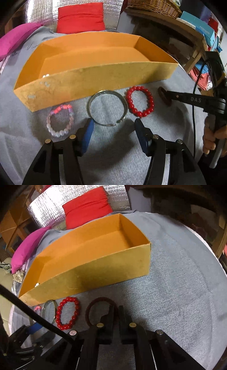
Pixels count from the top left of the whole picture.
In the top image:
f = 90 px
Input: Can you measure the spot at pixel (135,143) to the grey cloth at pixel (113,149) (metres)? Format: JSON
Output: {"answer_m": 0.033}
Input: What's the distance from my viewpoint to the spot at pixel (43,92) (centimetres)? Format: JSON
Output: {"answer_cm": 9.2}
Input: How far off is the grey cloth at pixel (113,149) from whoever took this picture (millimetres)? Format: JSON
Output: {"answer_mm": 103}
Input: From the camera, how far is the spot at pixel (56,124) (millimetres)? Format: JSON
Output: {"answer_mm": 108}
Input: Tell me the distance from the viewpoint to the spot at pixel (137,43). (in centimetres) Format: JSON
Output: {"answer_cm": 30.0}
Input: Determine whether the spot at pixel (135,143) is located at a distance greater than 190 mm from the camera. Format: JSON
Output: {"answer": false}
